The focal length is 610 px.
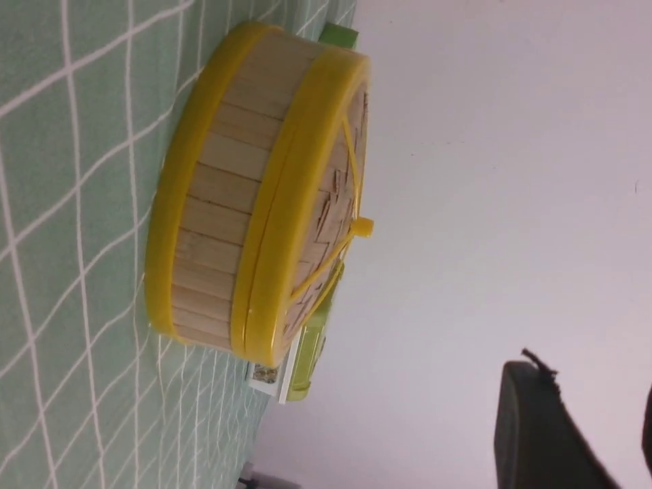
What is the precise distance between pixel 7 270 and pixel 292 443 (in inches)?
42.27

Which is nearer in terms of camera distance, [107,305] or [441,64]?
[107,305]

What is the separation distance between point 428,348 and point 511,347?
0.473ft

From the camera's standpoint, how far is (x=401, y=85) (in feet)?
2.926

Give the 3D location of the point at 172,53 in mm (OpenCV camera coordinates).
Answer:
(-72, -90, 296)

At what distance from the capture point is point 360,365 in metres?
1.115

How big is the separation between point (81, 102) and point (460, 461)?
1114mm

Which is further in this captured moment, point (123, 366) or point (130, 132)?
point (123, 366)

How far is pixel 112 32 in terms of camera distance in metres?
0.236

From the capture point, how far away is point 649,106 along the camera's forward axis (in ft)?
2.781

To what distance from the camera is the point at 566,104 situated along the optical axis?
864 millimetres

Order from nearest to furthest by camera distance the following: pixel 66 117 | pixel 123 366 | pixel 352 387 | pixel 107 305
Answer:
pixel 66 117, pixel 107 305, pixel 123 366, pixel 352 387

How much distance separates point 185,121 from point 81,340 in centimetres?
12.4

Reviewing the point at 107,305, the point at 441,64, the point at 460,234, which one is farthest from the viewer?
the point at 460,234

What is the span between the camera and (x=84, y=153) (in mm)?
245

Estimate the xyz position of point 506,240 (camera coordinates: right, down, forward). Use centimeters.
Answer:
(28.8, -0.7, 96.8)

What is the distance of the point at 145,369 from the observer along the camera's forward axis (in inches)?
16.09

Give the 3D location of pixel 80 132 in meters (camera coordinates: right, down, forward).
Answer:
(-0.092, -0.042, 0.238)

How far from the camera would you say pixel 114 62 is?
0.245 m

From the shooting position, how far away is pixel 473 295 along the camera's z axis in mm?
1020

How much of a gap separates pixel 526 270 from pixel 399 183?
0.254 meters

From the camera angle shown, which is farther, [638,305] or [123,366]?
[638,305]

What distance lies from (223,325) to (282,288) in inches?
2.03
